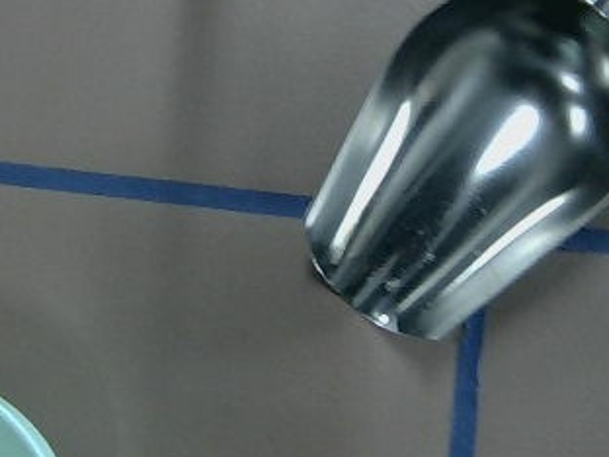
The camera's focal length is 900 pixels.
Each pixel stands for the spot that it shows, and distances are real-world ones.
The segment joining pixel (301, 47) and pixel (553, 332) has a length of 16 cm.
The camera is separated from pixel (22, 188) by 40 cm.
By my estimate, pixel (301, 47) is 39 cm from the camera.
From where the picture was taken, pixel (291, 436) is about 38 cm away.
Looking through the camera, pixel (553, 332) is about 37 cm away.
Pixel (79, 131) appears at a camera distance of 40 cm.
